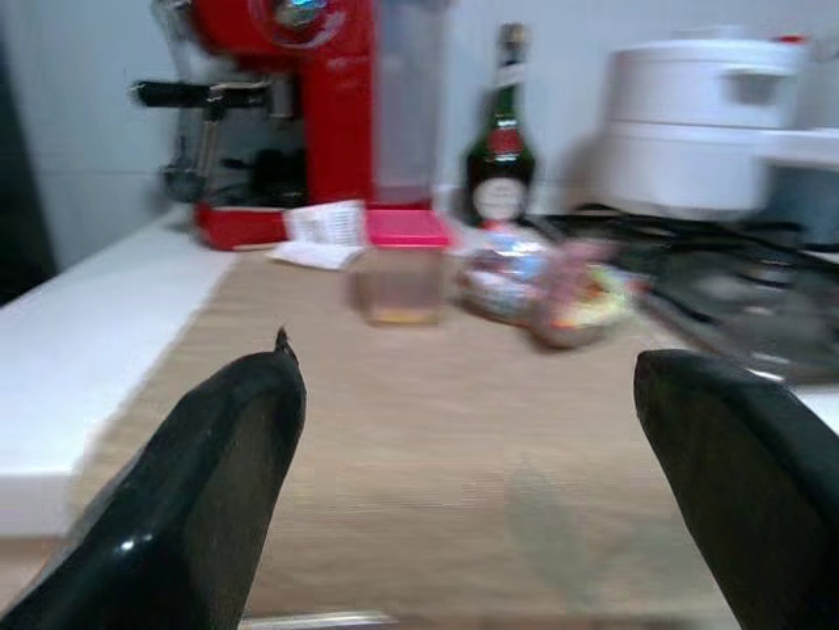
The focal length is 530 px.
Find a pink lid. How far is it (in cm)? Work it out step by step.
Pixel: (391, 229)
Opposite edges: (367, 228), (445, 228)
Span in the image = 445 − 367 = 78 px
Actual span ≈ 5.2 cm
Depth = focal length × actual span / span in the image = 530 × 5.2 / 78 = 35.3 cm
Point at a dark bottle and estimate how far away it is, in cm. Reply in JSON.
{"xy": [500, 160], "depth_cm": 62.6}
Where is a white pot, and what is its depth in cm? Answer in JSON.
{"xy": [674, 82], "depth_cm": 50.6}
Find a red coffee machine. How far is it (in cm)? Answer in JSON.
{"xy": [307, 53], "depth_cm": 46.8}
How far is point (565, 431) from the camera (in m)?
0.26
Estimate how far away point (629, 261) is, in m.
0.50
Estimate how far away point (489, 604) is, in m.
0.25
